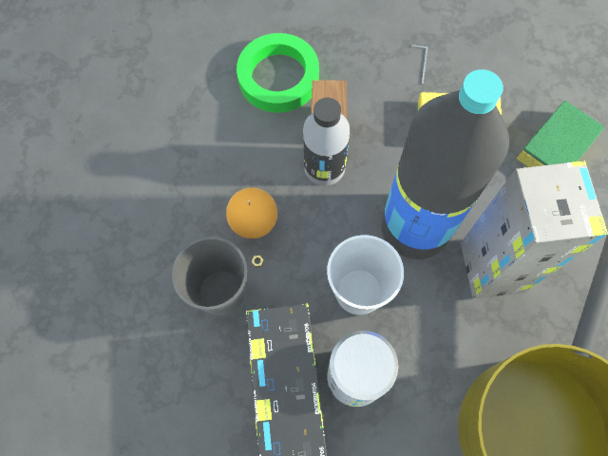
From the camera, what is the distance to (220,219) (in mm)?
752

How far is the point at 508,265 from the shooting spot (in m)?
0.582

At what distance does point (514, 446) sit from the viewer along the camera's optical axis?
0.652 m

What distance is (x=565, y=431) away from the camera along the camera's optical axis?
657 mm

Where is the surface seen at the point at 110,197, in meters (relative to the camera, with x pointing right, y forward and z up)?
(-0.250, 0.764, 0.040)

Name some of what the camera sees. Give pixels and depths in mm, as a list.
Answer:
- bottle [446, 165]: 505 mm
- cup [211, 275]: 723 mm

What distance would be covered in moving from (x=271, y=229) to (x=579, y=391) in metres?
0.399

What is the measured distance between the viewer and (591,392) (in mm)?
662

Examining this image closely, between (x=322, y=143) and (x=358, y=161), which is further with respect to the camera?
(x=358, y=161)

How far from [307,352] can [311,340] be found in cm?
1.3

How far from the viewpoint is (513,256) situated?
22.30 inches

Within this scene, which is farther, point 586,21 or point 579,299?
point 586,21

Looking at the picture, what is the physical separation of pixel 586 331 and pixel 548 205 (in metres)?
0.164

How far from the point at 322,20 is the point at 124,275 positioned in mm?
453

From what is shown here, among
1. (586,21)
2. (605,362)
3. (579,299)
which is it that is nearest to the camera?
(605,362)

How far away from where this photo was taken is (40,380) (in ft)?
2.254

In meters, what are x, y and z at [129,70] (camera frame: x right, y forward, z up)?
(-0.244, 0.830, 0.220)

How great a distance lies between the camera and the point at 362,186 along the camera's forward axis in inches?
30.11
